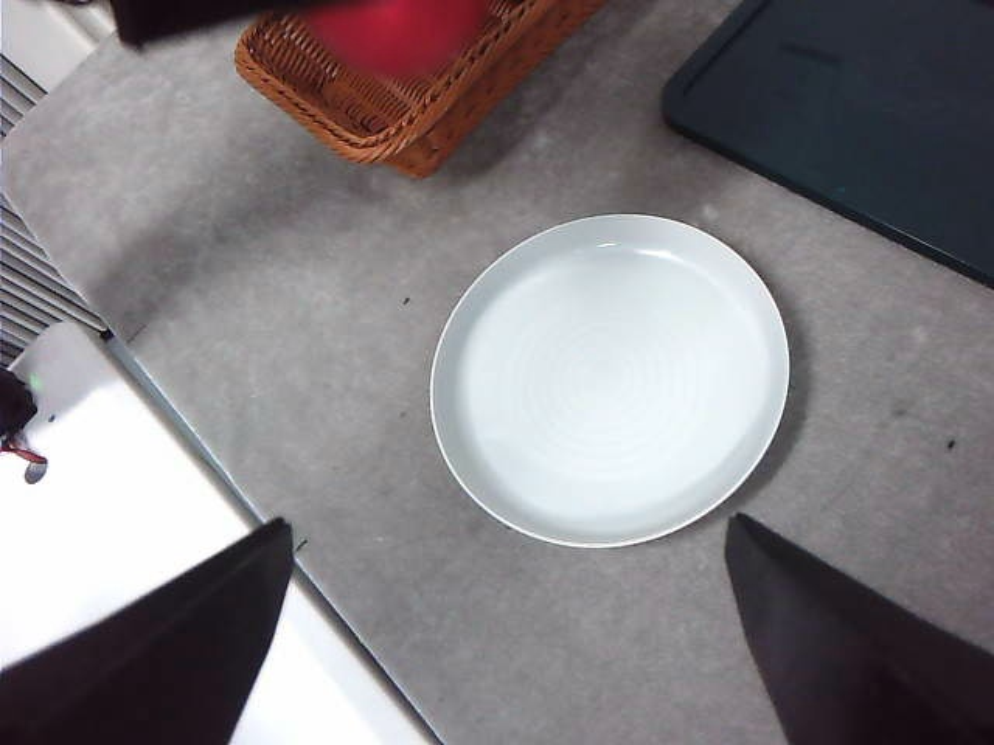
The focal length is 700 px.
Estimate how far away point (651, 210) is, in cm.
41.0
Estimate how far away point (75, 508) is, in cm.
46.3
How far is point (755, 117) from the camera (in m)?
0.407
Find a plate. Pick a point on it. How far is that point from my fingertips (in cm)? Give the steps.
Where the fingertips would meet: pixel (514, 538), depth ≈ 12.3 cm
Plate: pixel (611, 381), depth ≈ 37.2 cm
Forward = object depth - fingertip depth = 37.2 - 12.3 = 24.9 cm
Right of the fingertips ≈ 5.3 cm
Down from the fingertips ≈ -2.4 cm
Straight-line distance = sqrt(forward^2 + right^2 + down^2) = sqrt(24.9^2 + 5.3^2 + (-2.4)^2) = 25.6 cm
